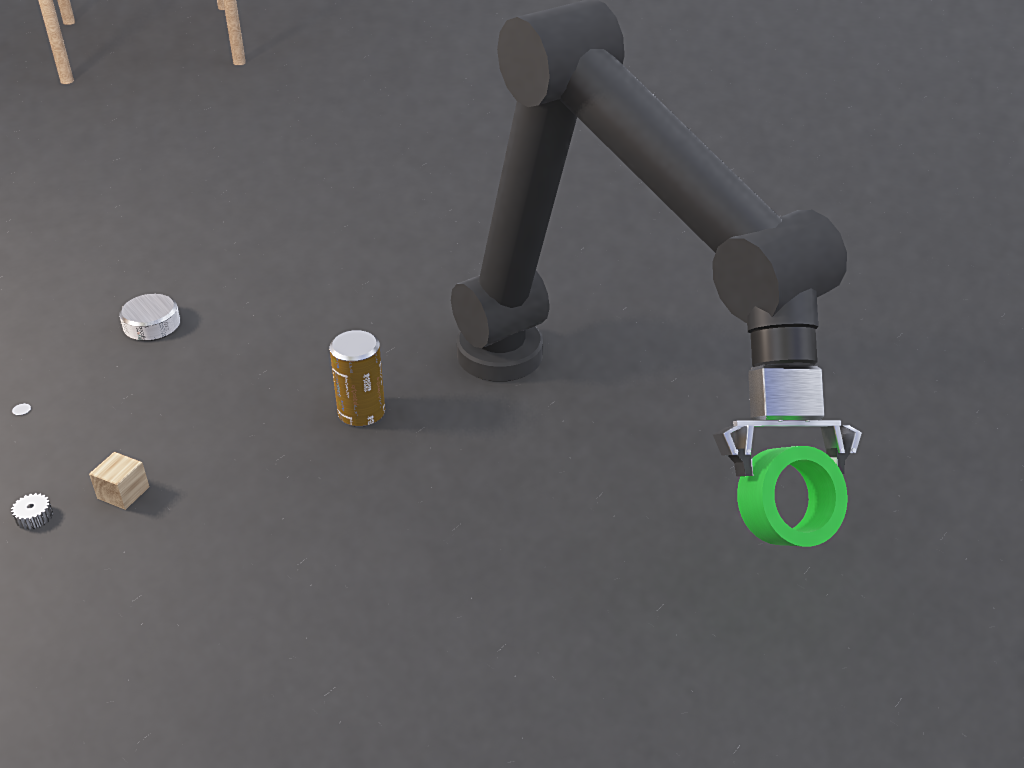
Between the spot at [580, 130] and the can near [149, 317], the one more in the foreground is the can near [149, 317].
The cube near [119, 480] appears at a camera distance of 1.3 metres.
In the depth comparison of the spot at [446, 49] and the spot at [251, 449], the closer one is the spot at [251, 449].
The straight-line distance between the can near [149, 317] and the cube near [119, 480] is 0.4 metres.
Measured from the camera, the spot at [478, 324] is 1.5 metres away.
The 3D distance between the spot at [821, 536] and the spot at [566, 47] comes to 0.6 metres.
The spot at [812, 493] has a depth from the camera of 1.1 metres.
The vector from the spot at [580, 130] to the spot at [812, 493] has a length of 1.2 metres.
